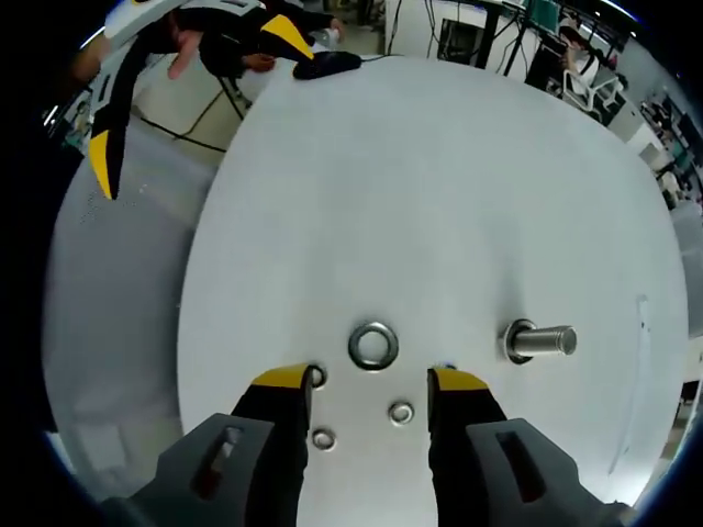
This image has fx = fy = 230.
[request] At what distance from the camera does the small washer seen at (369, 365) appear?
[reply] 153 millimetres
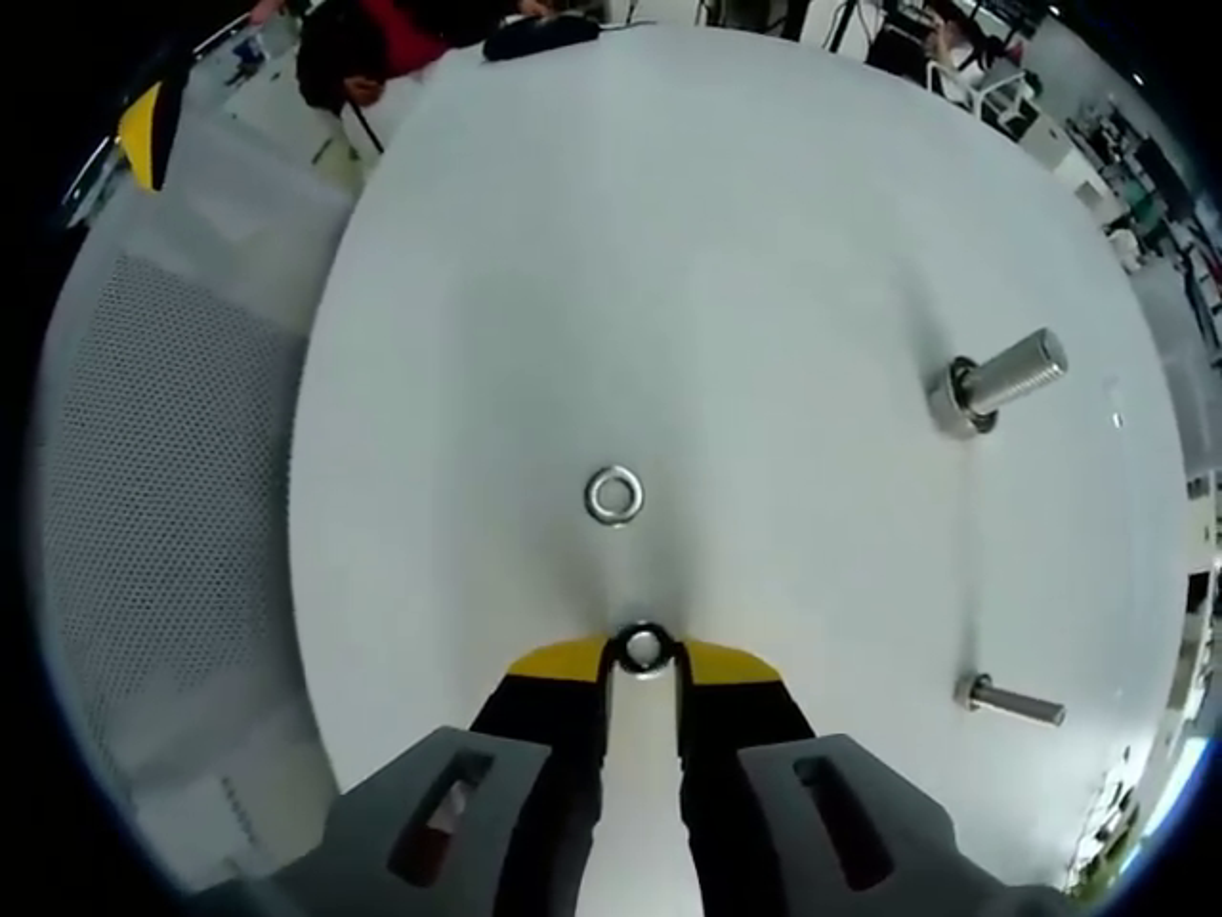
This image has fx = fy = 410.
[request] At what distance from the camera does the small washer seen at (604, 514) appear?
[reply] 126 millimetres
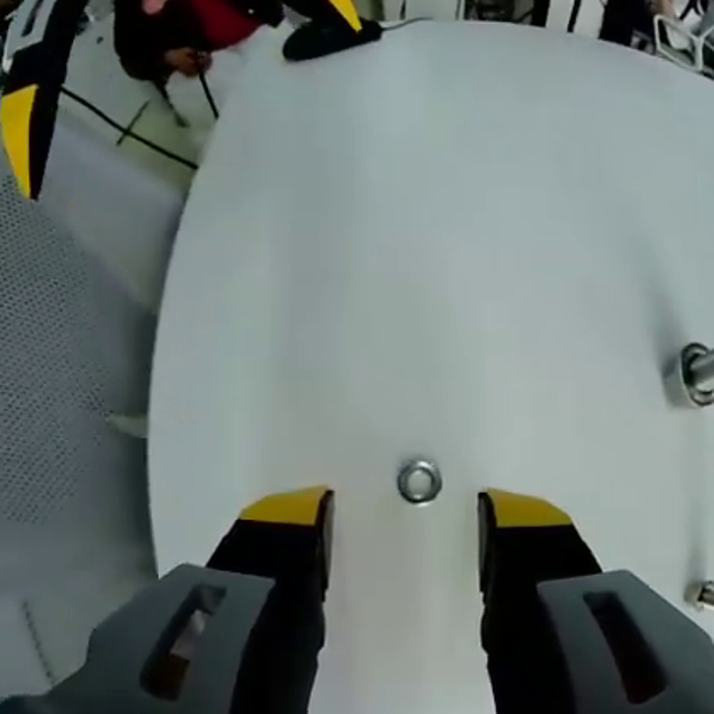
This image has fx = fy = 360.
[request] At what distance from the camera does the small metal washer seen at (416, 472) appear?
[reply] 143 millimetres
